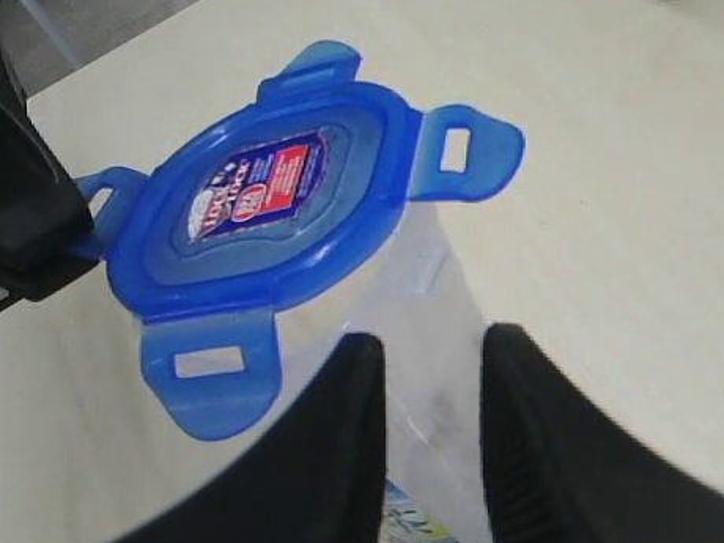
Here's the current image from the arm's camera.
In this image, pixel (540, 147) is behind pixel (598, 277) by roughly seven centimetres.
The camera is separated from pixel (3, 452) by forty-five centimetres.
Ranking pixel (8, 416) and pixel (57, 106) by depth, the farther comes out as pixel (57, 106).
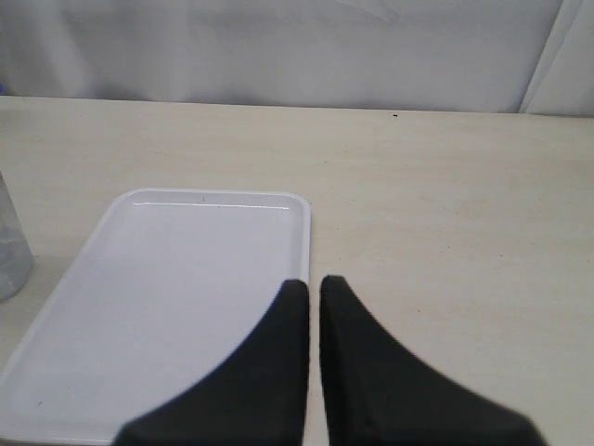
In this image, pixel (576, 21) is behind pixel (310, 430) by roughly thirty centimetres.
The camera is separated from pixel (556, 219) by forty-six centimetres.
Ranking pixel (471, 294) and pixel (211, 108) by depth, the farther comes out as pixel (211, 108).
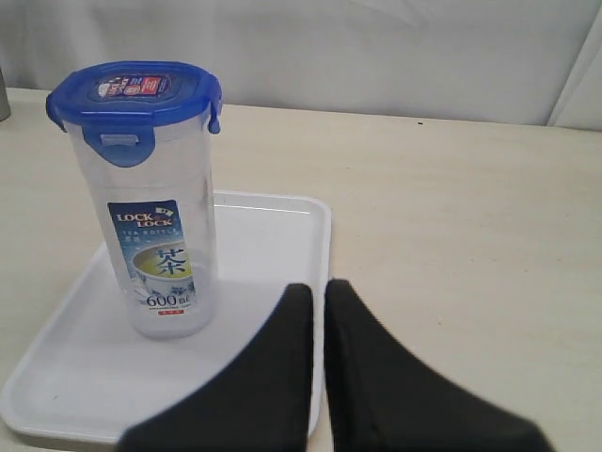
In this image, pixel (407, 265) is behind pixel (217, 338) by roughly seven centimetres.
The camera is separated from pixel (393, 262) by forty-one centimetres.
Ranking pixel (146, 268) and pixel (242, 245) by depth, the farther comes out as pixel (242, 245).
